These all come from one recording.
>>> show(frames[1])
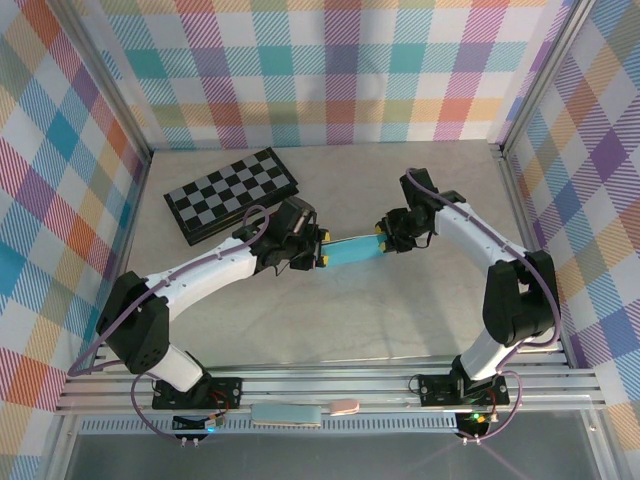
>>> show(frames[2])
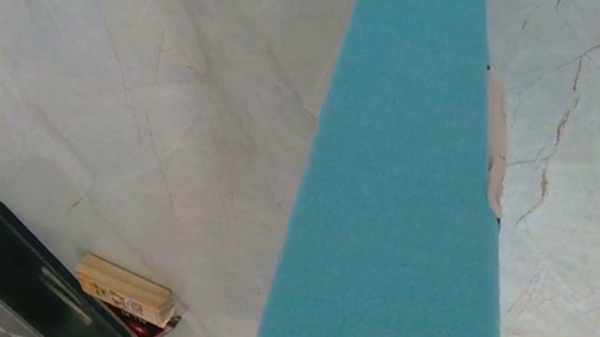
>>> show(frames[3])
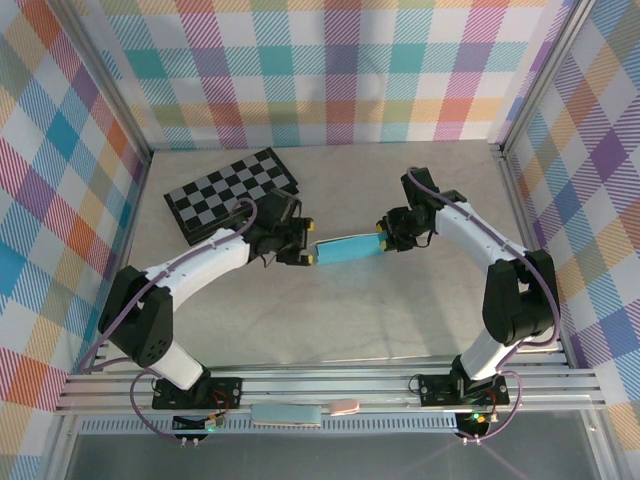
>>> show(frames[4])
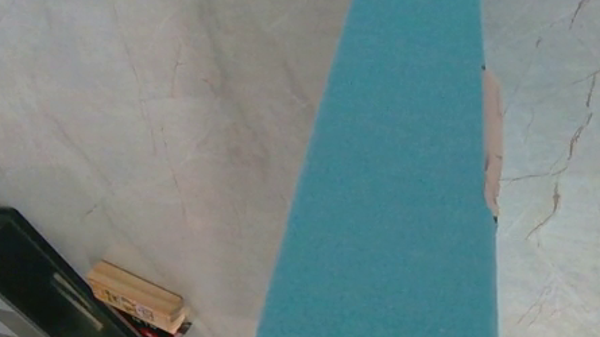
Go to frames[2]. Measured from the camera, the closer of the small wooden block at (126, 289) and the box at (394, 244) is the box.
